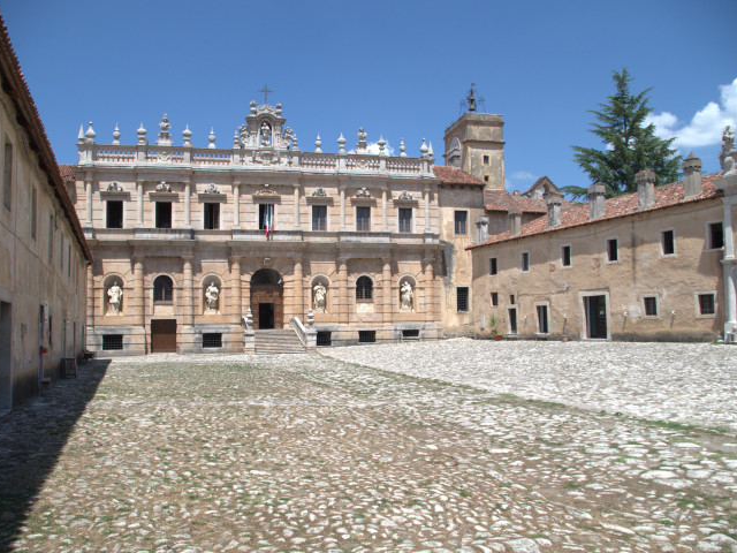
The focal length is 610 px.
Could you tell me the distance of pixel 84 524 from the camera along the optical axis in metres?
4.91

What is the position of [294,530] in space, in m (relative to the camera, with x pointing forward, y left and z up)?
(4.82, 0.59, -2.02)

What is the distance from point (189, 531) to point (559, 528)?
9.66 ft

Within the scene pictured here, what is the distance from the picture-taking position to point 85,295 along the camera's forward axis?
3135 centimetres

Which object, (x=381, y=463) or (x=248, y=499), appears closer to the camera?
(x=248, y=499)

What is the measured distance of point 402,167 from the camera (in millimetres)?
38502

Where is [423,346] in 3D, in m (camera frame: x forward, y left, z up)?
(31.88, -2.86, -3.65)

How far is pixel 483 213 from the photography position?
39.9 metres

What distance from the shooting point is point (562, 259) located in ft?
105

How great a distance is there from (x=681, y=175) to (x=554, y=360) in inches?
1216

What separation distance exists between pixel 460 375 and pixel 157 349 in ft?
74.0

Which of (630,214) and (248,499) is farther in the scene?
(630,214)

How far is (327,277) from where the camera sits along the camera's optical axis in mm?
36481

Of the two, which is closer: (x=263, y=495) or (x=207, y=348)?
(x=263, y=495)

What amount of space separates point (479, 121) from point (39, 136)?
42.9 metres

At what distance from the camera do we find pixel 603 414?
978 centimetres

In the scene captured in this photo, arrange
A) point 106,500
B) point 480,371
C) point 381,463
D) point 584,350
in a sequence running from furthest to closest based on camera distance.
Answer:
point 584,350, point 480,371, point 381,463, point 106,500

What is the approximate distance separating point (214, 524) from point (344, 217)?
107 feet

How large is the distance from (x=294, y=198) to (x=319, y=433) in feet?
93.8

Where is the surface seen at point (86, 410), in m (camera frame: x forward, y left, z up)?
(10.96, 5.15, -2.45)

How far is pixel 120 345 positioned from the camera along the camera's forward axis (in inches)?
1320

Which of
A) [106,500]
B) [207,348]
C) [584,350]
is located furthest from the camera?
[207,348]

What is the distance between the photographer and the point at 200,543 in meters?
4.54
